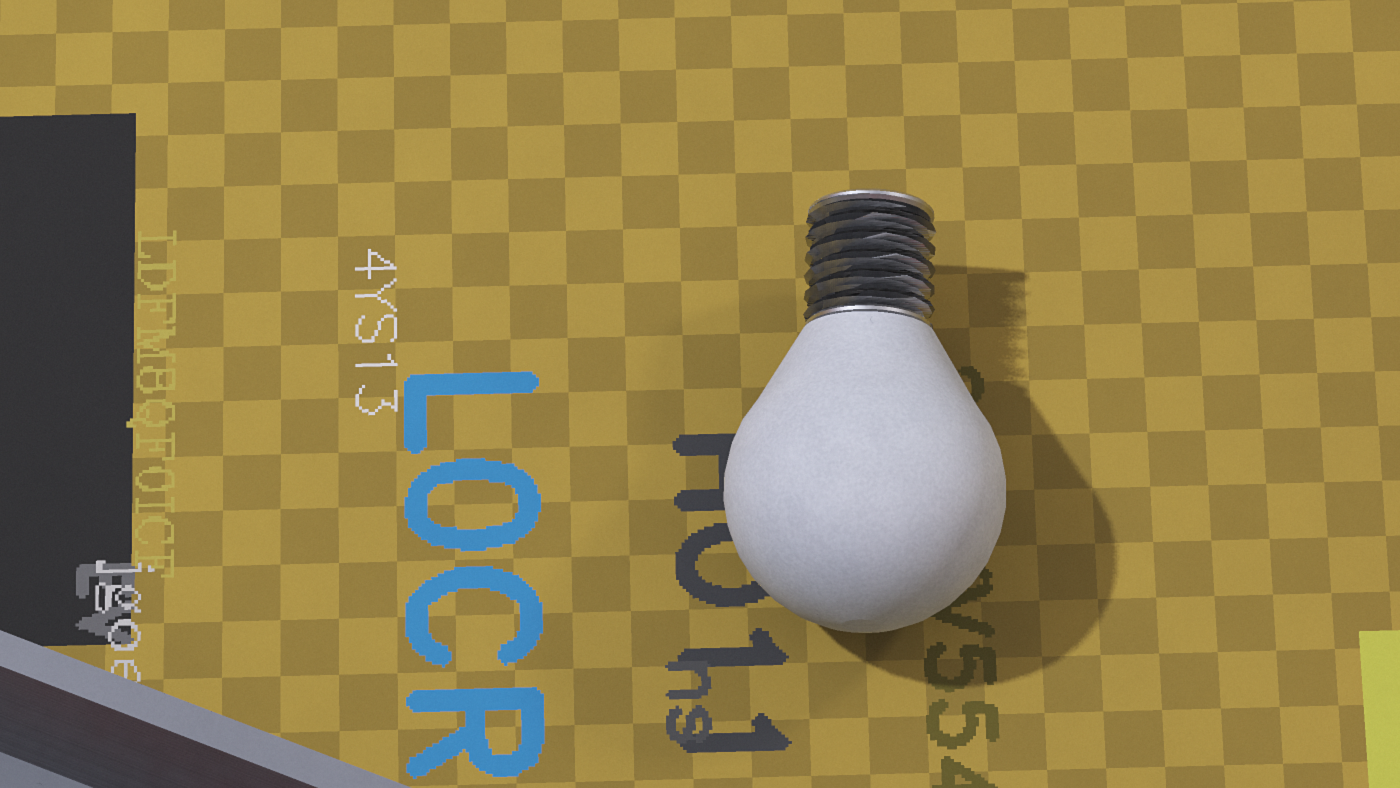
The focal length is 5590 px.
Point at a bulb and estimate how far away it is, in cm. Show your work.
Location: (866, 436)
Opposite edges: (731, 448), (963, 383)
Size in pixels = sqrt((963 - 731)**2 + (448 - 383)**2) = 241 px
True size ~ 4.6 cm
Depth = focal length * true size / size in pixels = 5590 * 4.6 / 241 = 106.7 cm
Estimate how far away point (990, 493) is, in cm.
106.9
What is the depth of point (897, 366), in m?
1.070
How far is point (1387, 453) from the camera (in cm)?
111.3
